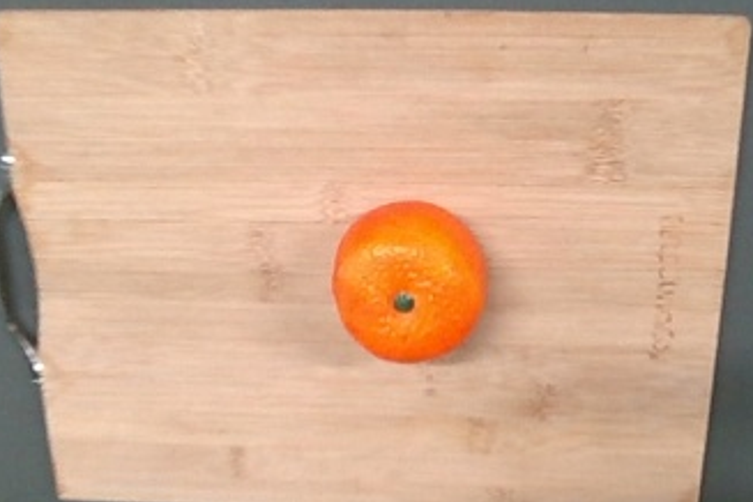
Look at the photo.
If someone wrote a plus sign in front of their answer for the length of the orange at pixel (411, 279) minus the length of the wooden board at pixel (199, 150), did they err?
=> Yes.
If the orange at pixel (411, 279) and the wooden board at pixel (199, 150) were each packed in a box cut exactly to size, which box would the orange at pixel (411, 279) go into, the smaller box or the bigger box?
=> The smaller box.
